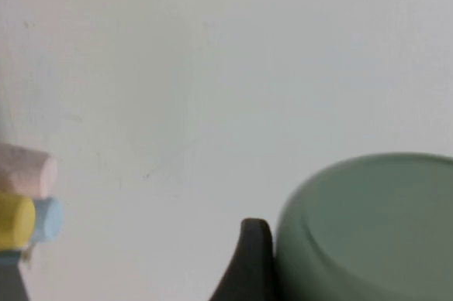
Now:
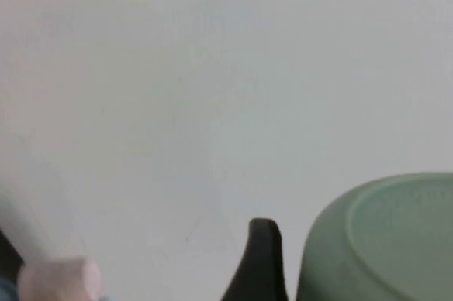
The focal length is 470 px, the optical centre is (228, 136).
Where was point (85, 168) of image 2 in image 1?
[79, 66]
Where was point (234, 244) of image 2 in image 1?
[192, 195]
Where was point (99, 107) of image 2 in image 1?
[118, 11]
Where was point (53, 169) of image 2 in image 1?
[47, 54]
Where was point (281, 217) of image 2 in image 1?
[246, 187]
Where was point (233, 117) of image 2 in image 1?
[243, 74]
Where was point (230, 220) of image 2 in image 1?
[198, 171]
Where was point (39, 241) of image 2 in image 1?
[4, 120]
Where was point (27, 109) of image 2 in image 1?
out of view
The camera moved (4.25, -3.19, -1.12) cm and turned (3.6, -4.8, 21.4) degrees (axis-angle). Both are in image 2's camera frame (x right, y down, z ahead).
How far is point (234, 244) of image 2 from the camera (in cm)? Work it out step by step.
Match in image 1: (192, 195)
Lens distortion: small
Corrected for the turn = (192, 195) rotated by (-3.6, 4.8, -21.4) degrees = (260, 226)
Parallax in x = 260 - 234 = 26 px
Pixels from centre = 260 - 228 = 32 px
Depth = (focal length · move right - pixels from centre · move ahead) / parallax = (470 · 4.25 - 32 · (-1.12)) / 26 = (1997.5 - (-35.84)) / 26 = 2033.34 / 26 = 78.2 cm
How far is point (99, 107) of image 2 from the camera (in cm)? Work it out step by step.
Match in image 1: (118, 11)
Lens distortion: small
Corrected for the turn = (118, 11) rotated by (-3.6, 4.8, -21.4) degrees = (128, 83)
Parallax in x = 128 - 99 = 29 px
Pixels from centre = 128 - 228 = -100 px
Depth = (focal length · move right - pixels from centre · move ahead) / parallax = (470 · 4.25 - (-100) · (-1.12)) / 29 = (1997.5 - 112) / 29 = 1885.5 / 29 = 65.0 cm
